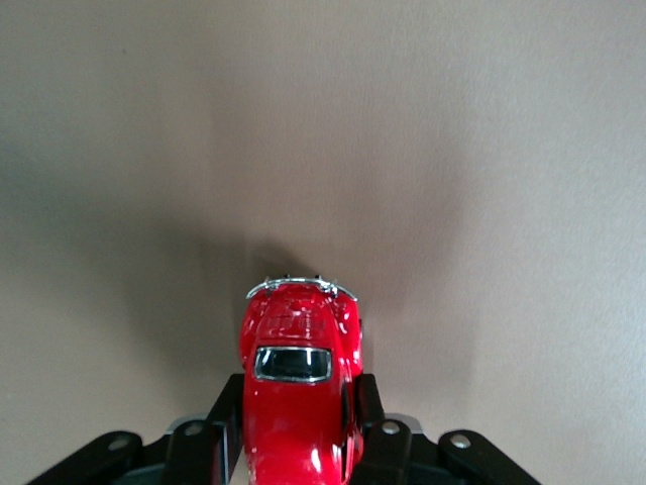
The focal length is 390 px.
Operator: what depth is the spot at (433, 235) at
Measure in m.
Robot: About 0.140 m.
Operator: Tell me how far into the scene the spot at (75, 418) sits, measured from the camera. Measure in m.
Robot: Maybe 0.192 m.
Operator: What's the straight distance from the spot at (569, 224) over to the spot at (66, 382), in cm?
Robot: Approximately 22.8 cm.
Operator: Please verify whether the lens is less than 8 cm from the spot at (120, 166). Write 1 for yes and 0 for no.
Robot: 0
